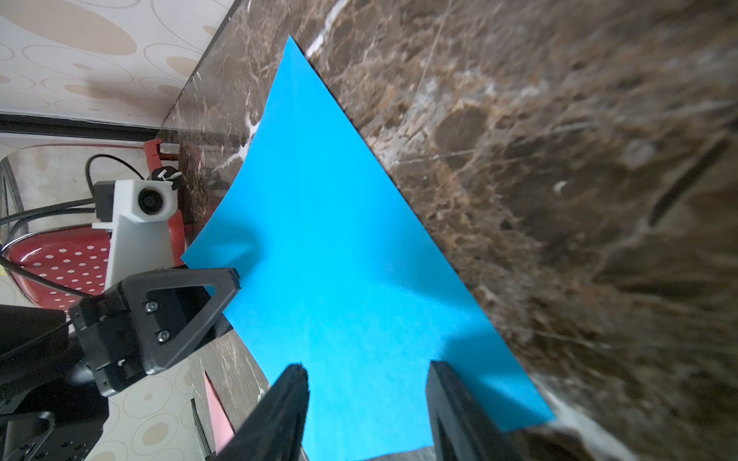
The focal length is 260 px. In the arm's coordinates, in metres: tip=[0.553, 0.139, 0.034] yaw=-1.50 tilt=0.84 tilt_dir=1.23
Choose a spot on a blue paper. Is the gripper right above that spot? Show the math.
Blue paper: at (354, 301)
Going straight down, the gripper lands at: (402, 353)
Offset right in the image ≈ -0.029 m
Offset up in the image ≈ 0.012 m
Image right, in the arm's axes = (cos(yaw), sin(yaw)) = (cos(-1.50), sin(-1.50)) = (0.071, -0.997)
Image up, in the arm's axes = (-sin(yaw), cos(yaw)) = (0.997, 0.071)
Move = offset right × image right + offset up × image up = -0.029 × (0.071, -0.997) + 0.012 × (0.997, 0.071) = (0.010, 0.030) m
Goal = tip + move = (0.553, 0.139) + (0.010, 0.030) = (0.563, 0.169) m
Distance to move = √(0.010² + 0.030²) = 0.032 m
Lined up (within 0.02 m)? 0.032 ≥ 0.02, so no
